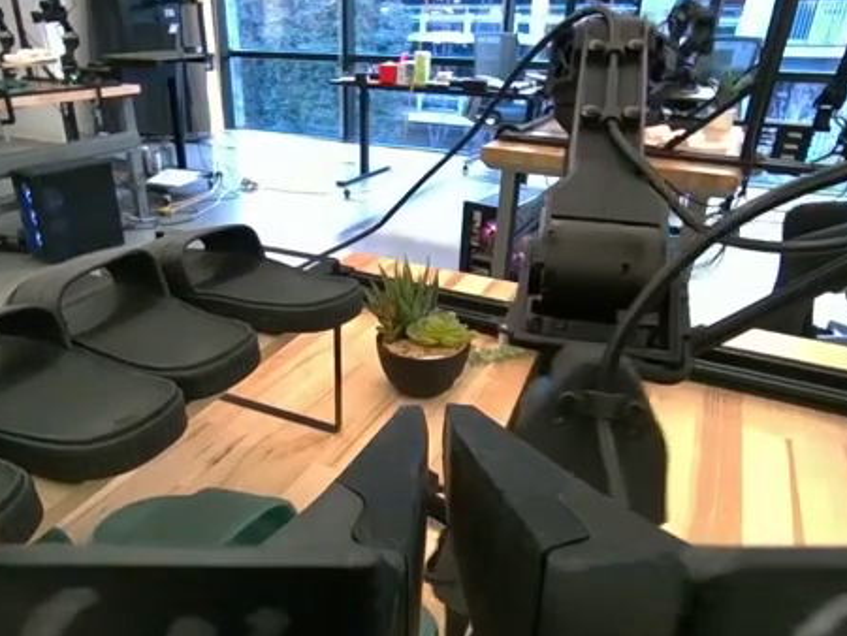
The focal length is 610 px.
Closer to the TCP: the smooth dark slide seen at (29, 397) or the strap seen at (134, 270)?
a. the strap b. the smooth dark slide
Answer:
b
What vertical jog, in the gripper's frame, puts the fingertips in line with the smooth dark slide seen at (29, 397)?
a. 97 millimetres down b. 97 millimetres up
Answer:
a
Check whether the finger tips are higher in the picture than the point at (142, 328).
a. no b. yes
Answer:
a
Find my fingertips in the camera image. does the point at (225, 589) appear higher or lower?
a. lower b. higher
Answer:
a
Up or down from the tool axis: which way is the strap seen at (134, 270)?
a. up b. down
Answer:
b
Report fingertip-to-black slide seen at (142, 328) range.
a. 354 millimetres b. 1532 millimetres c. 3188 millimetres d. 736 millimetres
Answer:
a
